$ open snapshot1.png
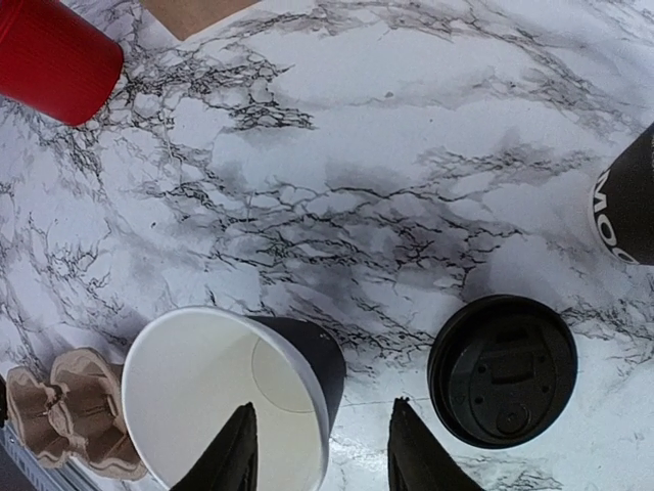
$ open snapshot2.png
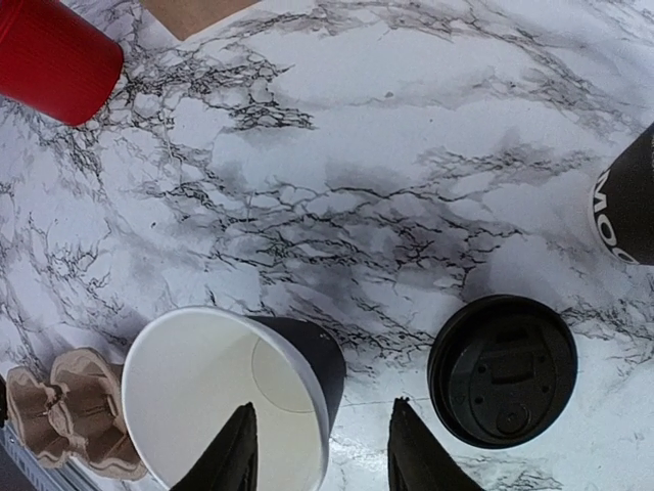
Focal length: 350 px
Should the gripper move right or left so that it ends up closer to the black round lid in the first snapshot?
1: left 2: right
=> 2
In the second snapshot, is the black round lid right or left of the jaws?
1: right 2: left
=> 1
